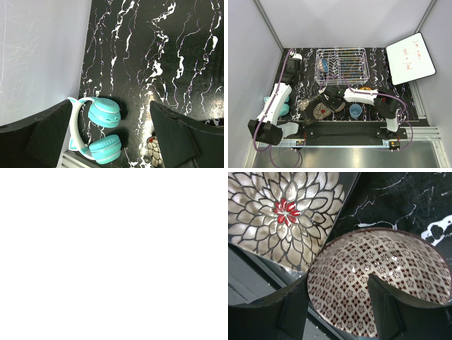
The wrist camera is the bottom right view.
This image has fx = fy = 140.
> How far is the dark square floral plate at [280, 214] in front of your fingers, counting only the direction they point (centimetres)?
around 5 centimetres
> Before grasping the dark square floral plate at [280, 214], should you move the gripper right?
no
